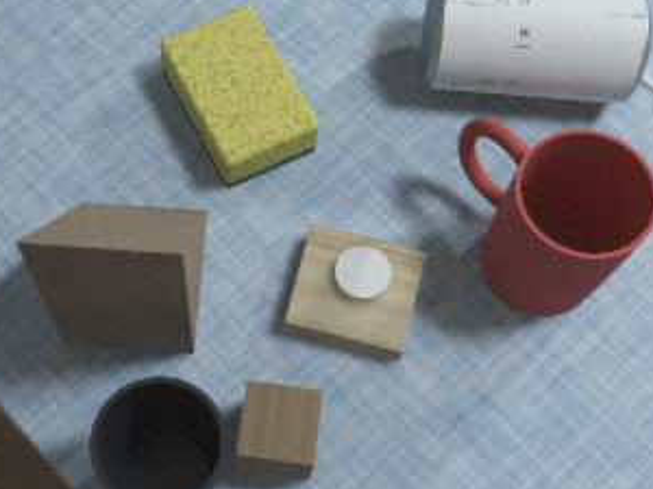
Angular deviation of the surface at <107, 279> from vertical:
0°
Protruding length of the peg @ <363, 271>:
6 millimeters
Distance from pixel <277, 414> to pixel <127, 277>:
112 millimeters
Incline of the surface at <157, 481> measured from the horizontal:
0°
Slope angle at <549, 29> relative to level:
25°
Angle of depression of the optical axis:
66°
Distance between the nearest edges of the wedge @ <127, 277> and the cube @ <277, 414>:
40 millimeters
